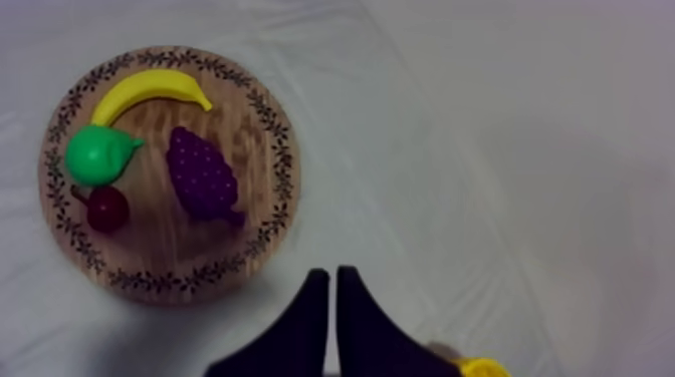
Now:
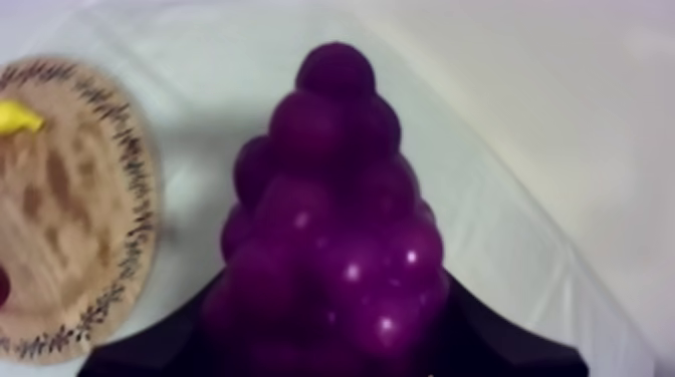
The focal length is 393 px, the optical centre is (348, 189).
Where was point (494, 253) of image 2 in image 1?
[499, 331]
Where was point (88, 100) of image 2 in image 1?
[259, 110]
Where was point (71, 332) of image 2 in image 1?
[176, 282]
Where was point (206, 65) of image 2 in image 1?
[350, 127]
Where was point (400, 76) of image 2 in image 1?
[468, 186]
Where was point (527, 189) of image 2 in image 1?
[529, 292]
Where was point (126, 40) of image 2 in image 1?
[297, 81]
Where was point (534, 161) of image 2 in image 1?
[541, 271]
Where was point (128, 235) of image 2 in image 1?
[262, 223]
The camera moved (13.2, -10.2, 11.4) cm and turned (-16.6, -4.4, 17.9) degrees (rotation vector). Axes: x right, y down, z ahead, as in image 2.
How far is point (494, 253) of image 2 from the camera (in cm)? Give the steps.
Match in image 1: (499, 331)
Lens distortion: too large to triangulate
Depth by eye ≈ 43.9 cm
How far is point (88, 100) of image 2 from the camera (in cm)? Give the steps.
Match in image 1: (259, 110)
Lens distortion: too large to triangulate
Depth by eye ≈ 30.9 cm
